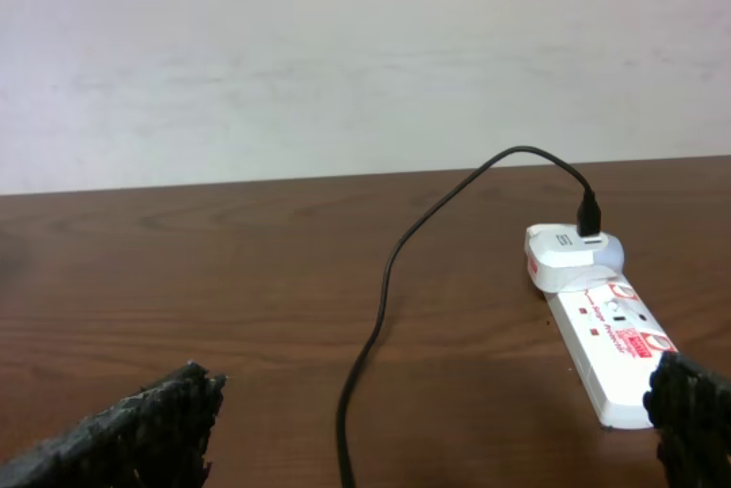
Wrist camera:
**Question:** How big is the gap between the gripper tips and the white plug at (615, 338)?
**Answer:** Approx. 23.3 cm

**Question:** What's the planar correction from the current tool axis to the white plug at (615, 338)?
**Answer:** Right by 12.7 cm and down by 10.5 cm

